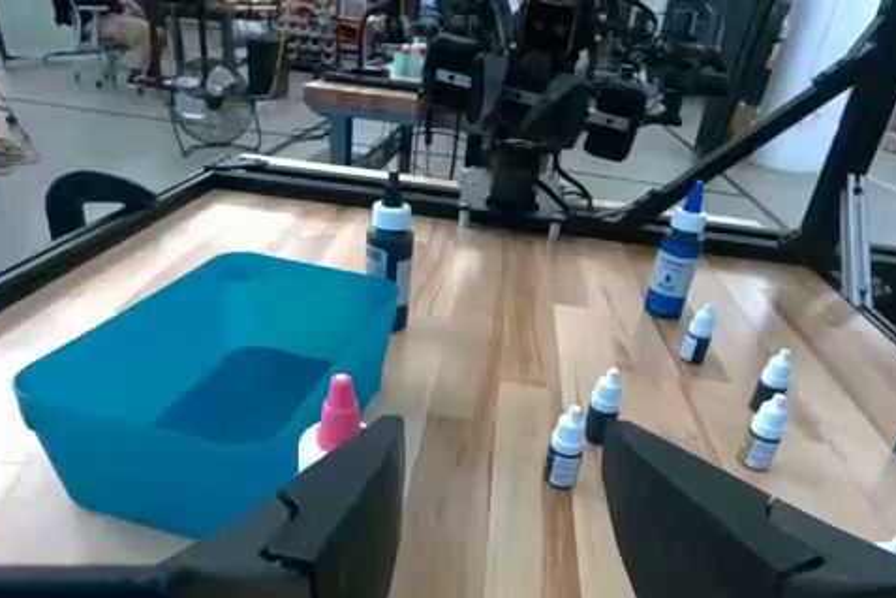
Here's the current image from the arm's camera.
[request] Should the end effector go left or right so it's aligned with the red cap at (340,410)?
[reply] Left
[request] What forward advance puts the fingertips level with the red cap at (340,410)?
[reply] 7.9 cm
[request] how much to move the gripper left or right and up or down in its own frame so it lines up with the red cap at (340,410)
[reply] Left 4.9 cm; down 3.1 cm
